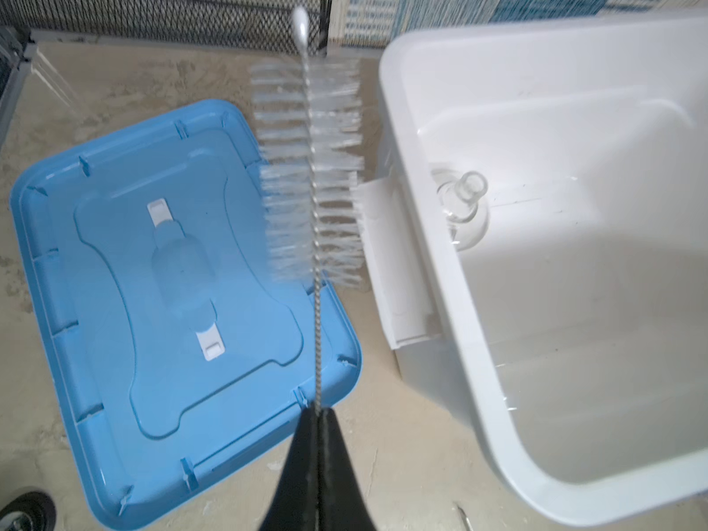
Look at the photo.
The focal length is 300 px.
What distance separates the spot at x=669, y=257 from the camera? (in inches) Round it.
Somewhere near 13 in.

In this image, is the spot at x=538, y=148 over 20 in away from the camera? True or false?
false

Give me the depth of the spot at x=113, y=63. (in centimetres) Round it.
Roughly 33 cm from the viewpoint.

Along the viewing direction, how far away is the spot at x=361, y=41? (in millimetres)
The spot at x=361, y=41 sits about 419 mm away.

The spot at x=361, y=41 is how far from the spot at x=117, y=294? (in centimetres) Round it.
My estimate is 43 cm.

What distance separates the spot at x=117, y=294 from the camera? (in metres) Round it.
0.26 m, roughly.

